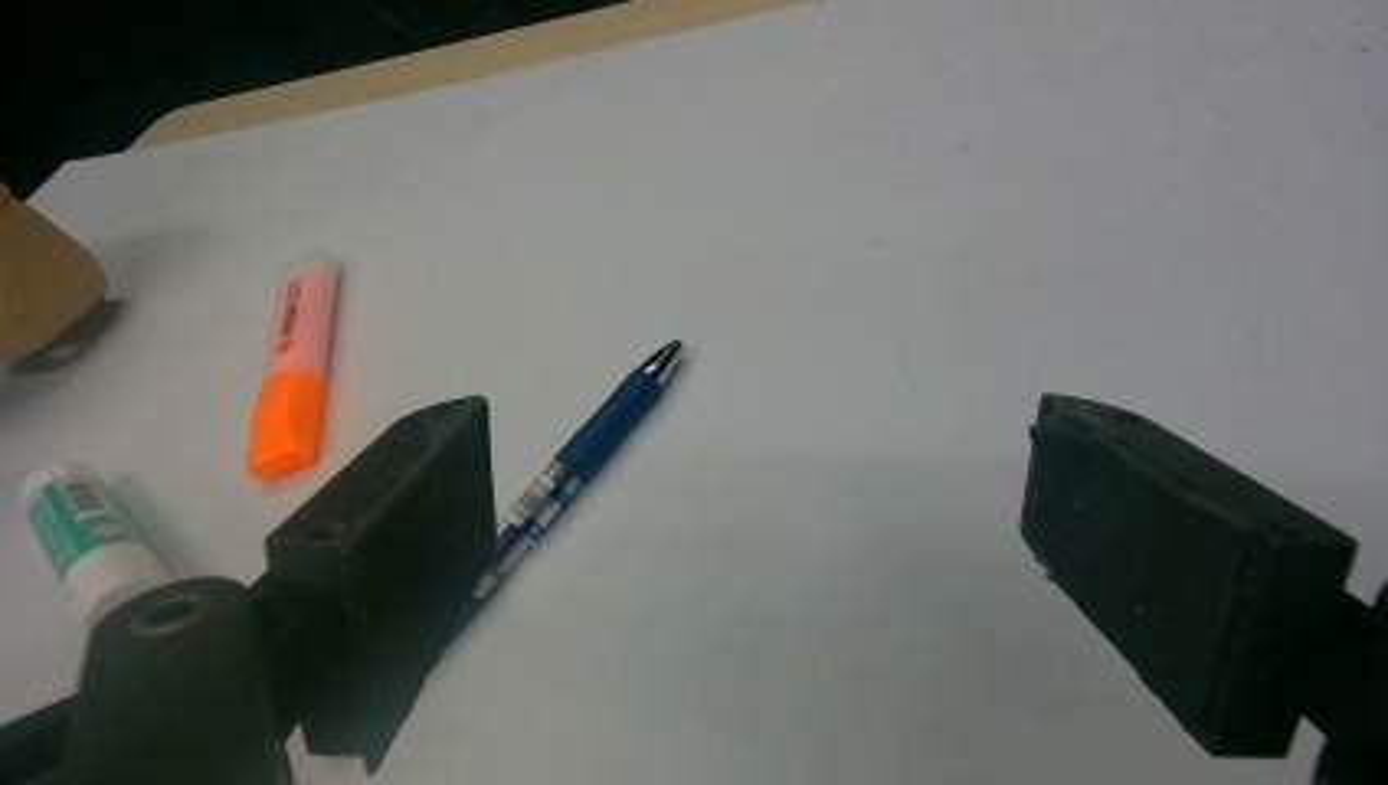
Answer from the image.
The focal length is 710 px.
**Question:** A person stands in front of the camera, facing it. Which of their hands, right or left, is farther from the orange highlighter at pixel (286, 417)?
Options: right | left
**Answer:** left

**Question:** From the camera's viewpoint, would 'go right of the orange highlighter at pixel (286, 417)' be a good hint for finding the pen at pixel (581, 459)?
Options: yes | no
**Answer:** yes

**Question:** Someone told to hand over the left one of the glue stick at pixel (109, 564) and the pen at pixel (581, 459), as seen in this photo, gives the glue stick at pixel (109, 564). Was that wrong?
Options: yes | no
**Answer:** no

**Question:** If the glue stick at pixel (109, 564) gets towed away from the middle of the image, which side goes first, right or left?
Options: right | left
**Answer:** left

